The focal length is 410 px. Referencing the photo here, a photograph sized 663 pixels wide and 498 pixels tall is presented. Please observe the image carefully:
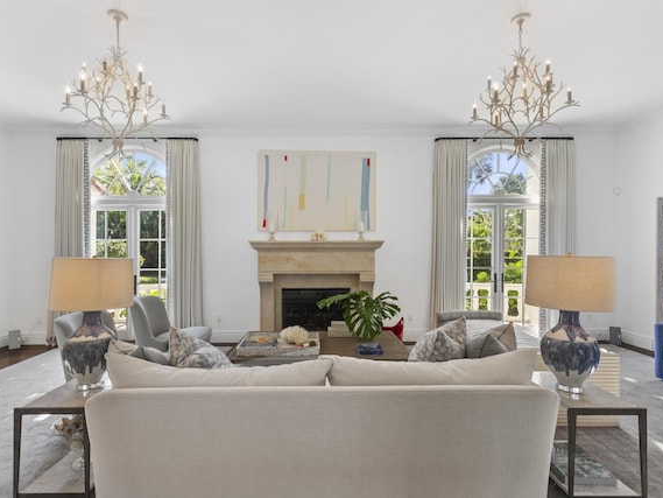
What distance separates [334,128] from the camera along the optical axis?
6.00 m

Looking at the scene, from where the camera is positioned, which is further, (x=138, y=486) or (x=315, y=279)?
(x=315, y=279)

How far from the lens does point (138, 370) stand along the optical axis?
1732 mm

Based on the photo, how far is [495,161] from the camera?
21.1ft

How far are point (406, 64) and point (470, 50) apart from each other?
596 millimetres

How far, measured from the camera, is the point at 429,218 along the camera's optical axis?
6161 millimetres

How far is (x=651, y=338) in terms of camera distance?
572cm

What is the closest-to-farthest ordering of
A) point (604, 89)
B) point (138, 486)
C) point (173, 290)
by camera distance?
point (138, 486) → point (604, 89) → point (173, 290)

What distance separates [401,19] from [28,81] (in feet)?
12.9

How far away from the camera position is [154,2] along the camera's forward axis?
2.97m

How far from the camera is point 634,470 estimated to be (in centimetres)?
258

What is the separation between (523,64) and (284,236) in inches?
145

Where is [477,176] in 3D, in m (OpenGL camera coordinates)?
(2.24, 1.11, -6.42)

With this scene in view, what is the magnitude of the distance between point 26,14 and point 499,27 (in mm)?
3759

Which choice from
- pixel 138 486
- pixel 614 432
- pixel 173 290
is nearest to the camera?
pixel 138 486

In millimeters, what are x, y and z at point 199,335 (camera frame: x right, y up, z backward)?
(-1470, -961, -4496)

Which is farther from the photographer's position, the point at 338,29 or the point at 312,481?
the point at 338,29

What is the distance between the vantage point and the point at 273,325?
582 cm

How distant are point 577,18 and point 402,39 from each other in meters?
1.35

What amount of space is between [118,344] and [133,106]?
216cm

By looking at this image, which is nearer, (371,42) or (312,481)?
(312,481)

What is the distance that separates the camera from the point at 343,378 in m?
1.76

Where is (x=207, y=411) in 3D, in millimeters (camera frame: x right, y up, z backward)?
(-487, -637, -1588)
